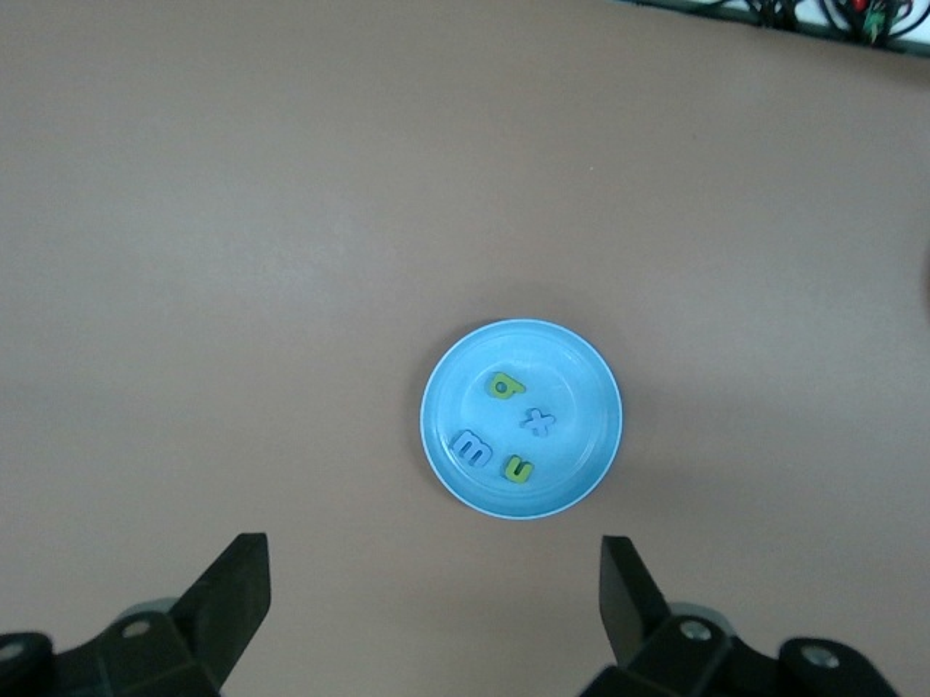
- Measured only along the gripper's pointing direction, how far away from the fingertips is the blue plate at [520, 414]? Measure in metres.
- 0.407m
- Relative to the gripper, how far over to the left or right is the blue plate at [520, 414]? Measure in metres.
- 0.062m right
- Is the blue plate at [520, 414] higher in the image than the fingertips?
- yes
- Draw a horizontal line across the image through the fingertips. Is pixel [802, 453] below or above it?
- above
